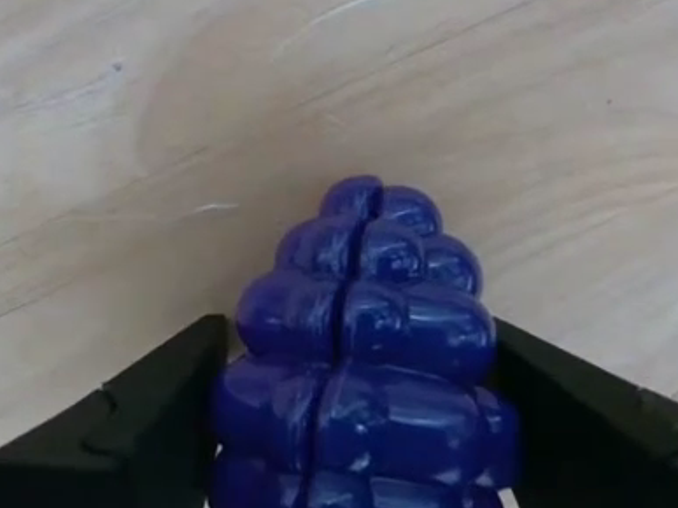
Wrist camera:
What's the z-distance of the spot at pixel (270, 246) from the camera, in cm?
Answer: 10.2 centimetres
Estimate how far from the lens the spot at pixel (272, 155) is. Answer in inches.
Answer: 3.9 inches
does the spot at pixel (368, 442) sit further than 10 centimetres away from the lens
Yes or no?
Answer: no
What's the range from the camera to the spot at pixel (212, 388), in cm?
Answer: 8.2 centimetres
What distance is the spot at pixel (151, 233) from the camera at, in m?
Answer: 0.097 metres
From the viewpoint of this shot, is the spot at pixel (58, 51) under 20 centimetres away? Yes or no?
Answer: yes
